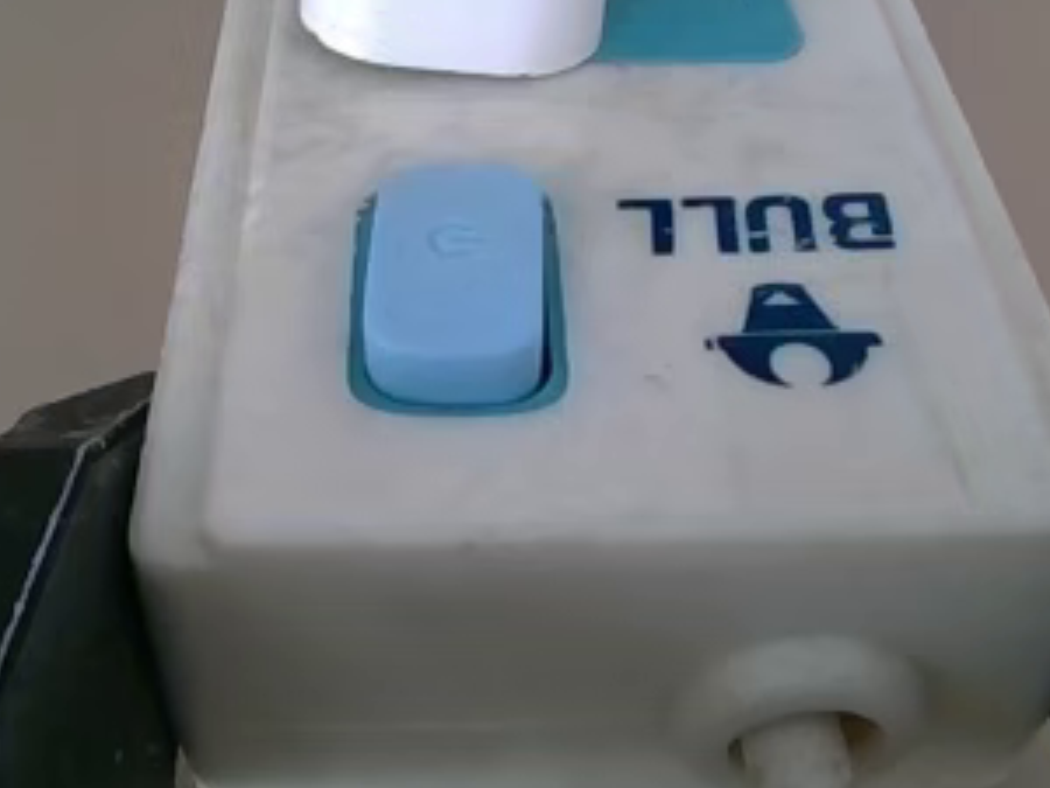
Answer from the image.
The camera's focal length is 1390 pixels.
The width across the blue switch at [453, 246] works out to 1.1cm.
